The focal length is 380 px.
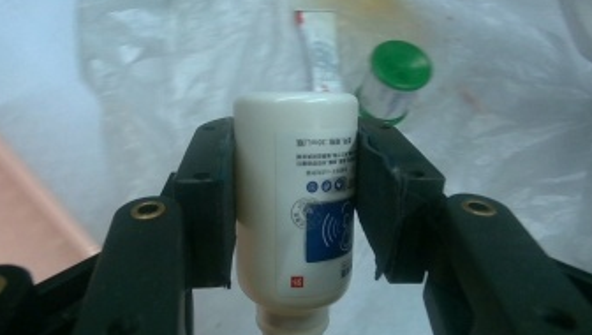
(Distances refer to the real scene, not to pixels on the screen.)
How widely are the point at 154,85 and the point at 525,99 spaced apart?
28.4cm

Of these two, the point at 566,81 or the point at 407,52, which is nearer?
the point at 407,52

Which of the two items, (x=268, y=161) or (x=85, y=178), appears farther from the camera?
(x=85, y=178)

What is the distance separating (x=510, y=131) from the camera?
294mm

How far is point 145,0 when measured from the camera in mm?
306

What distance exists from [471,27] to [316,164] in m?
0.311

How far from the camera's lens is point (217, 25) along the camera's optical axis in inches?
11.90

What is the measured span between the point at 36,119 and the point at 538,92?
14.72 inches

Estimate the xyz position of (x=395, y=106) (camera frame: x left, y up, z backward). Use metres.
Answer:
(-0.064, 0.039, -0.251)

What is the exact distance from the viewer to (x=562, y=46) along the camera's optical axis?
33.8 cm

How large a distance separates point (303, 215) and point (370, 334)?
0.494 ft

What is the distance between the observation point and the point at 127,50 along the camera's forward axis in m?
0.282

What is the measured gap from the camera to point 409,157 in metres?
0.088

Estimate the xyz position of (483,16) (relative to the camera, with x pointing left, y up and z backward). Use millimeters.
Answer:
(-164, 132, -347)

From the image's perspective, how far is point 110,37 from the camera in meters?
0.285

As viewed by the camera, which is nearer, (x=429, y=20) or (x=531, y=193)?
(x=531, y=193)

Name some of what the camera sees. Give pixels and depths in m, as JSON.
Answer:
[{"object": "bag", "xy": [517, 96], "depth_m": 0.310}, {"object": "tube", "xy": [321, 46], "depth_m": 0.296}, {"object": "white bottle", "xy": [296, 196], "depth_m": 0.093}, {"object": "green-capped jar", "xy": [395, 76], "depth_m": 0.236}]

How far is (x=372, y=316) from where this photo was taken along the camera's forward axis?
219mm
